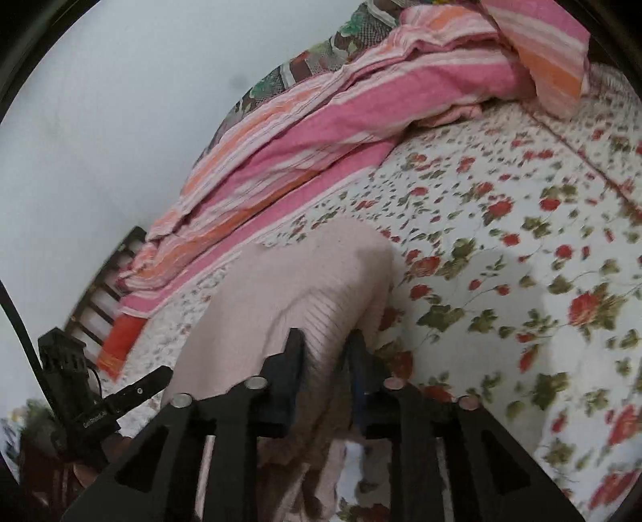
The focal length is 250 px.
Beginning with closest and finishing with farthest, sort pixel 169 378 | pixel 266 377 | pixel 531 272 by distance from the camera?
1. pixel 266 377
2. pixel 531 272
3. pixel 169 378

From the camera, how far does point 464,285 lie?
134 mm

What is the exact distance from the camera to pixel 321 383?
3.97 inches

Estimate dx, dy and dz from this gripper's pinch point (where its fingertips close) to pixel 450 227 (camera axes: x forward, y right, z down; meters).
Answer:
(0.047, 0.097, -0.073)

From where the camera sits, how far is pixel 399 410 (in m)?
0.066

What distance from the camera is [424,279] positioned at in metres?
0.160

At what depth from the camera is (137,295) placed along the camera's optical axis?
848mm

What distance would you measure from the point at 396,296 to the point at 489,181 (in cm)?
14.5

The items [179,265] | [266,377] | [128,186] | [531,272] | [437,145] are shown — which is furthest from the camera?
[128,186]

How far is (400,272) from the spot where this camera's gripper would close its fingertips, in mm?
83

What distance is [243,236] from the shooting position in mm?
528

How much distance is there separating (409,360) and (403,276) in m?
0.068

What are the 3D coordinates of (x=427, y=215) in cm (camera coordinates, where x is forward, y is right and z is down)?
(20.8, 9.2, -5.2)

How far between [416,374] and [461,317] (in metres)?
0.040

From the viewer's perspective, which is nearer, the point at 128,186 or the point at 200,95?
the point at 200,95

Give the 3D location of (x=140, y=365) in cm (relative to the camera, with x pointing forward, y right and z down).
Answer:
(50.0, -50.7, 25.1)

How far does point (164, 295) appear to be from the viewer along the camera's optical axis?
2.501 feet

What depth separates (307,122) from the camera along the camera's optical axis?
373mm

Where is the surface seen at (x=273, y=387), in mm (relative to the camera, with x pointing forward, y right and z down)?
(78, -18, 40)

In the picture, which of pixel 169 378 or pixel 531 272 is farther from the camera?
pixel 169 378

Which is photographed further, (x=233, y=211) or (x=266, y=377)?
(x=233, y=211)

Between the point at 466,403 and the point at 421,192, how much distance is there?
0.749ft

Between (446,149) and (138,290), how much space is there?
1.155 m

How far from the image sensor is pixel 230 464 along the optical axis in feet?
0.145

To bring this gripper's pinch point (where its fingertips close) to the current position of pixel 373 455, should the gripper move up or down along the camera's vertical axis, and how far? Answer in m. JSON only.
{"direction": "down", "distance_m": 0.060}

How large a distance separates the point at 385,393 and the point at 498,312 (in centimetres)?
8.1

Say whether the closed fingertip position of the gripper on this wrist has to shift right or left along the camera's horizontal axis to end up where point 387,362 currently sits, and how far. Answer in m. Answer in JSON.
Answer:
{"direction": "right", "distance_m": 0.034}
